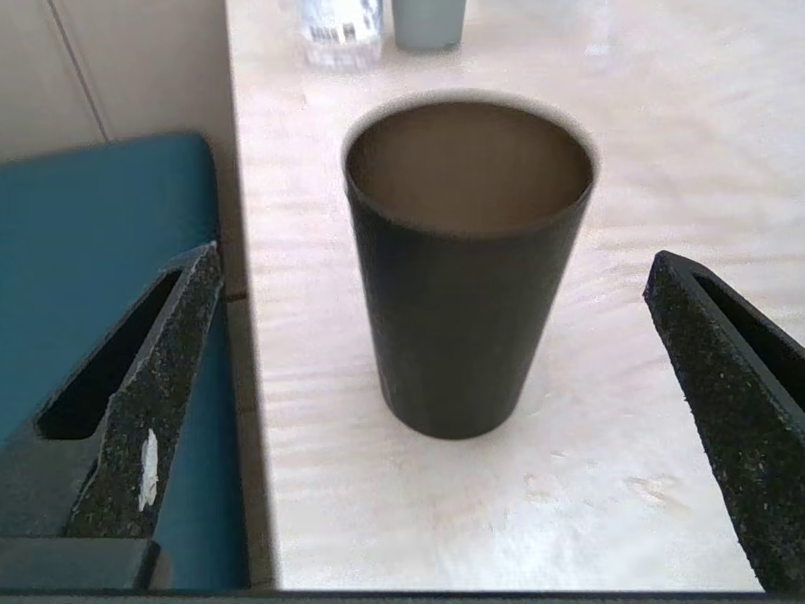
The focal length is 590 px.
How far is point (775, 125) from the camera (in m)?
0.396
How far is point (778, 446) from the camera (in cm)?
7.9
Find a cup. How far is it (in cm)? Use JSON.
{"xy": [468, 168], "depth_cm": 21.3}
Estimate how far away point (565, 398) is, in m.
0.244
